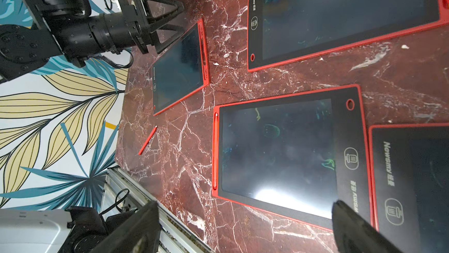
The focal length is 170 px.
the red stylus at column 154, row 130 horizontal offset from tool tip = Left 23.5 cm.
sideways move to the writing tablet at column 433, row 165 = Right 15.6 cm.
range to the small tablet at column 290, row 156 from gripper tips = 13.8 cm.
jaw tips to the red stylus at column 154, row 130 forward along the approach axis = 31.7 cm.
